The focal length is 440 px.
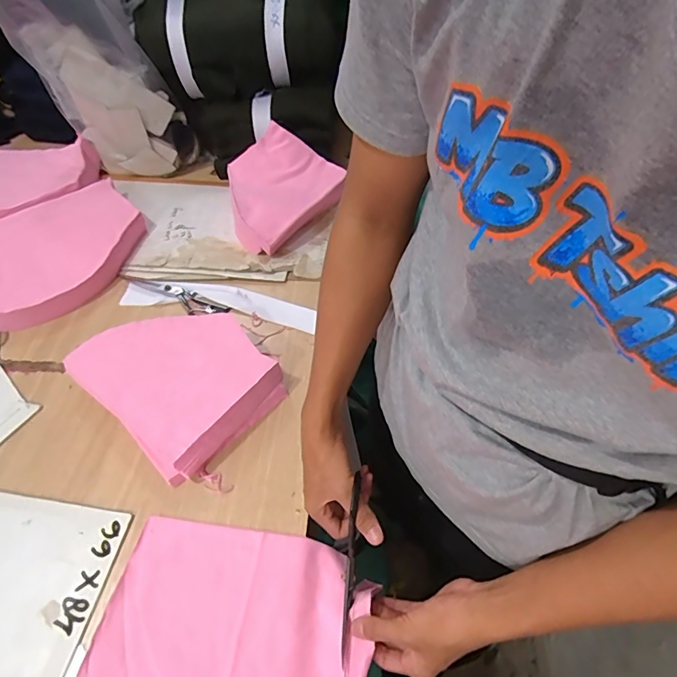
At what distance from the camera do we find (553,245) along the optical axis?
0.836 feet

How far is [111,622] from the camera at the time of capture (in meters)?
0.479

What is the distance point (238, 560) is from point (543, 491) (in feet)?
1.196

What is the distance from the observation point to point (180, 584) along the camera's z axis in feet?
1.670

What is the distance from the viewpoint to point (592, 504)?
35.4cm

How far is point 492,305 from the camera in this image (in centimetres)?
29.9

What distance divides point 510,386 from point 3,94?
4.284ft

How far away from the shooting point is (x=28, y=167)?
96.7 centimetres

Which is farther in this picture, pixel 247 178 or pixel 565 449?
pixel 247 178

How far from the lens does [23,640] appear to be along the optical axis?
47.7 centimetres

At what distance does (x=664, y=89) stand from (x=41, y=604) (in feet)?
2.260

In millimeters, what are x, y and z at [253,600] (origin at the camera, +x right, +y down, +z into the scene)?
(-98, 301, 507)

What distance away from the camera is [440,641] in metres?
0.421

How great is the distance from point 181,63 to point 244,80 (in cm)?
23.6

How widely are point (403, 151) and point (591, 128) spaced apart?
6.60 inches

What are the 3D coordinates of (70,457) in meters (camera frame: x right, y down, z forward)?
(-0.374, 0.165, 0.613)

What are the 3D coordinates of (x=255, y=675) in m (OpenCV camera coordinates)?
(-0.087, 0.352, 0.460)

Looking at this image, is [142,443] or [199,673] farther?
[142,443]

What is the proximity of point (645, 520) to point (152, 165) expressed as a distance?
1.091 meters

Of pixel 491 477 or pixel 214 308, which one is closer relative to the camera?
pixel 491 477

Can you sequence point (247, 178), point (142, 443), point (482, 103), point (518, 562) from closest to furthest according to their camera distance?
1. point (482, 103)
2. point (518, 562)
3. point (142, 443)
4. point (247, 178)

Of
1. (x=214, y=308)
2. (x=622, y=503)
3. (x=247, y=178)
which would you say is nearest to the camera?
(x=622, y=503)

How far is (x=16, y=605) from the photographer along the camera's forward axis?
0.497m
